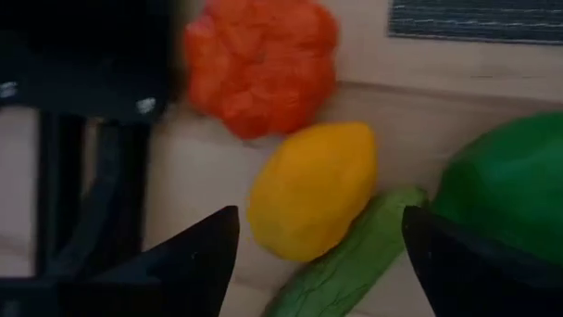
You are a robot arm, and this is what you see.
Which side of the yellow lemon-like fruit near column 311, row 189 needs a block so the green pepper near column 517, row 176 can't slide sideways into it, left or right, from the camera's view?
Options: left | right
right
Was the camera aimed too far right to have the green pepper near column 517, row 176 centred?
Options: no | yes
no
